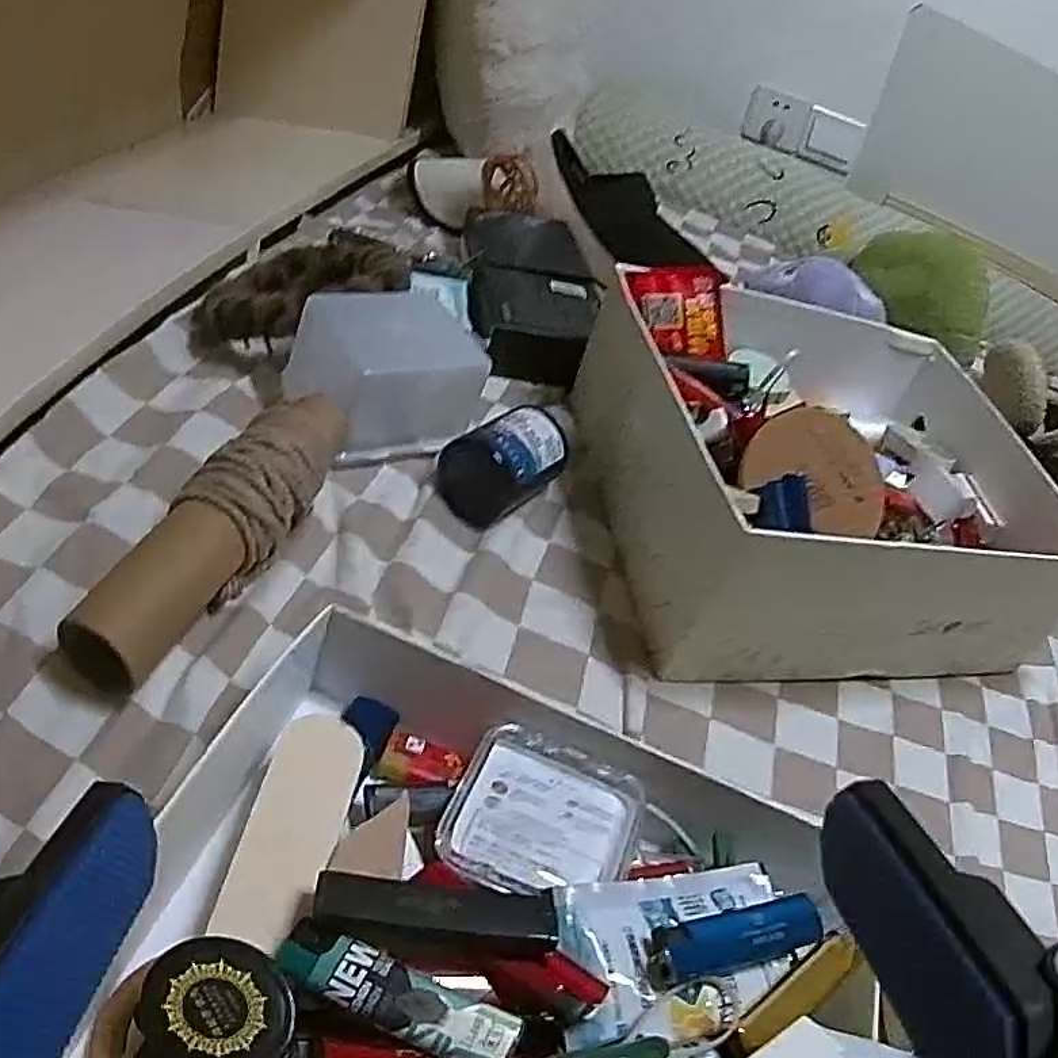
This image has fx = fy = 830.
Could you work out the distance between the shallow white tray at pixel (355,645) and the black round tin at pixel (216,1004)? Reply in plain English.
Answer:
About 166 mm apart.
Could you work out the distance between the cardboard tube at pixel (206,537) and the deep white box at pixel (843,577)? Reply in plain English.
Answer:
About 309 mm apart.
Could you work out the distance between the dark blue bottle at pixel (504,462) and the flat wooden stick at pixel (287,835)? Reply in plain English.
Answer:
About 247 mm apart.
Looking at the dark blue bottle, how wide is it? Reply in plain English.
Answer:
I'd estimate 50 mm.
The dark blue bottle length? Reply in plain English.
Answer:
My estimate is 85 mm.
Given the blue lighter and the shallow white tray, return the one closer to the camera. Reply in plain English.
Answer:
the blue lighter
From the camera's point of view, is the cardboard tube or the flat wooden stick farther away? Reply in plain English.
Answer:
The cardboard tube lies farther out.
